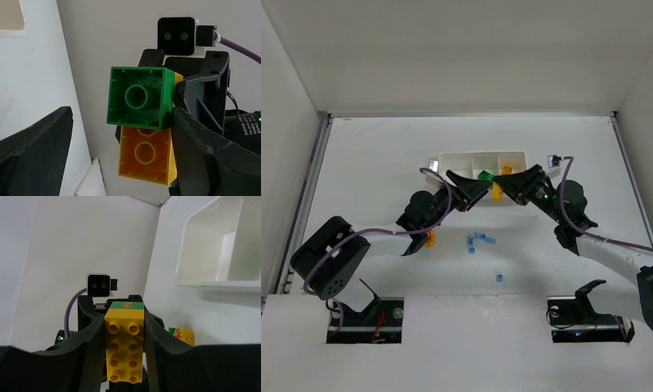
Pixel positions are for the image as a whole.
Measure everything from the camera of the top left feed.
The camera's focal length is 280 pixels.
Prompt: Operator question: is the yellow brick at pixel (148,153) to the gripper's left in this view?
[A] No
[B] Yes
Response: A

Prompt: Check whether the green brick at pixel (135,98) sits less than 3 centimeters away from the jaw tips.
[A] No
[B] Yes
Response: B

